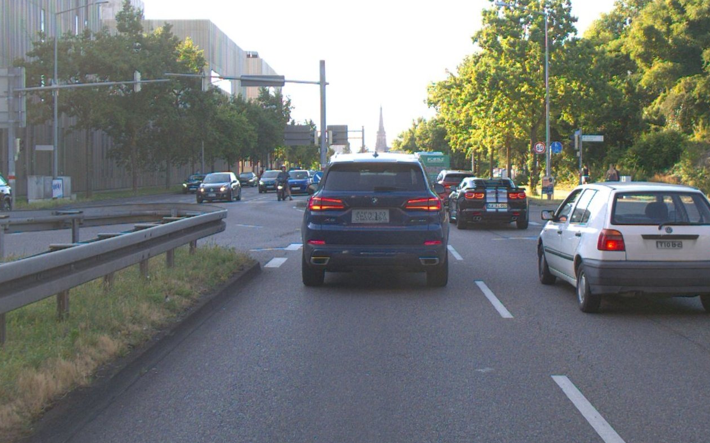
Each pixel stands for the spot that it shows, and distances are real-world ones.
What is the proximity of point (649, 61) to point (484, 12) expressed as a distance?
17.0 meters

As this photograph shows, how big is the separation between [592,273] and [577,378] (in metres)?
3.07

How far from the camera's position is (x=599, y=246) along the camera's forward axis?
967 centimetres

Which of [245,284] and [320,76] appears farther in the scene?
[320,76]

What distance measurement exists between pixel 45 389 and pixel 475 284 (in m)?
7.78

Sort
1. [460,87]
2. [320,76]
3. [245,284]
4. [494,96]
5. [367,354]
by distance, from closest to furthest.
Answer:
[367,354], [245,284], [320,76], [494,96], [460,87]

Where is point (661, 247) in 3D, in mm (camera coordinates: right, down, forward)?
(3168, 255, 9291)

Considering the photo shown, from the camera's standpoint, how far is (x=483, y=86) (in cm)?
5222

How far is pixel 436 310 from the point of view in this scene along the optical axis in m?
10.6

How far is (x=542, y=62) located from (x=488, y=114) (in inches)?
551

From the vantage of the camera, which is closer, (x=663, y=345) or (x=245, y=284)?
(x=663, y=345)

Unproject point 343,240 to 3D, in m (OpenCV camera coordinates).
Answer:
(-0.14, 0.22, 11.19)

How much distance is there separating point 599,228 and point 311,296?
12.5 feet

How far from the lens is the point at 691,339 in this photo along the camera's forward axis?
8604 mm

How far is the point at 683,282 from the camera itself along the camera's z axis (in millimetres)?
9197

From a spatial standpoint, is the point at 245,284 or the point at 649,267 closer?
the point at 649,267

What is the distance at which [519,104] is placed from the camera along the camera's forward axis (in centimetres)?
5018

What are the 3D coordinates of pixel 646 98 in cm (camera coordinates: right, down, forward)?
(2314, -929, 7094)

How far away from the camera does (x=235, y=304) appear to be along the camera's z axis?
11000 millimetres

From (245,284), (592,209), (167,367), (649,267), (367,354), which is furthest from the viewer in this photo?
(245,284)

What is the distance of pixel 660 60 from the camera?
201 ft

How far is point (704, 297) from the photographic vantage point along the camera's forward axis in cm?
926

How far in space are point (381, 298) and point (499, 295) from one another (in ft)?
5.08
